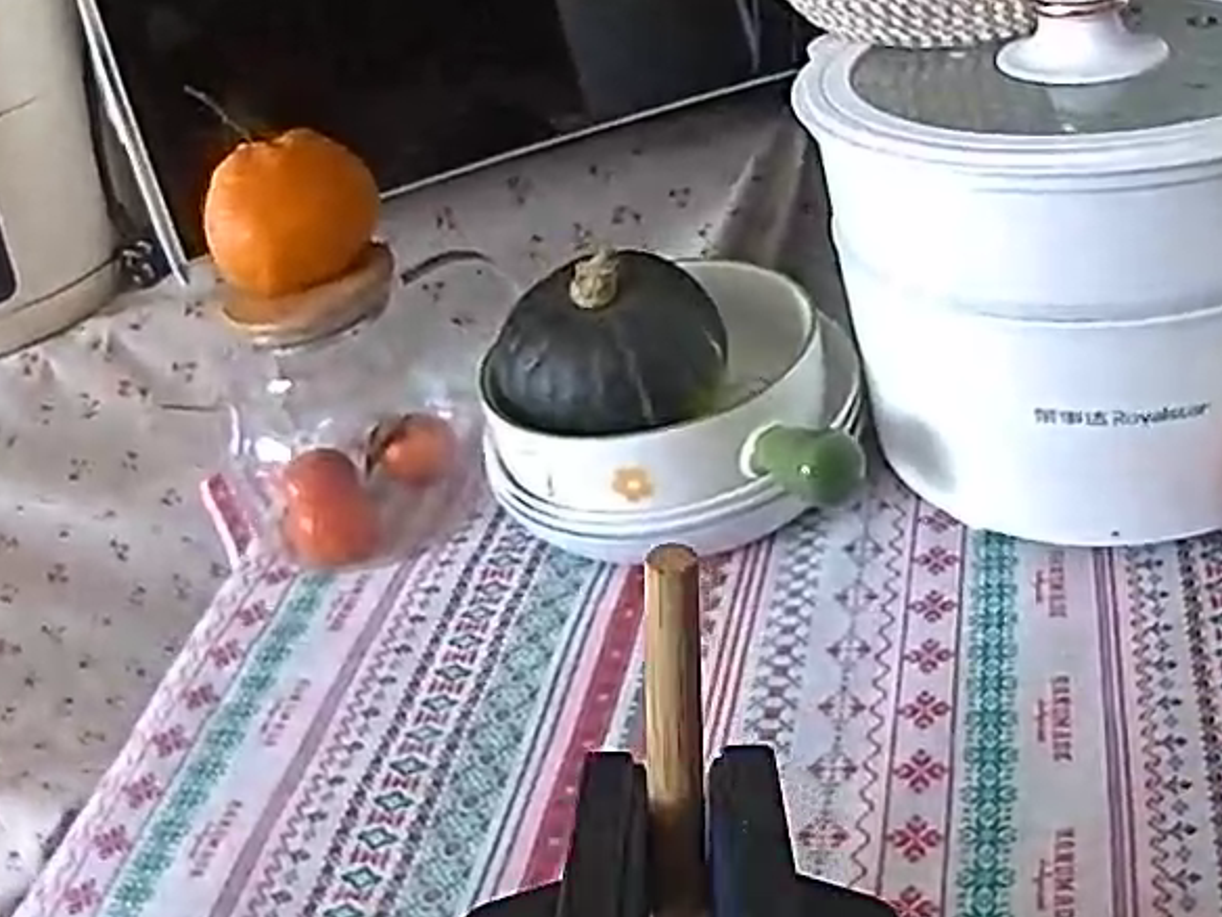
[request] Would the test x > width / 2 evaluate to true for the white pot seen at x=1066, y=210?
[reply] Yes
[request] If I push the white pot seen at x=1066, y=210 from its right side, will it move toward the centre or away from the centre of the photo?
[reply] Toward the centre
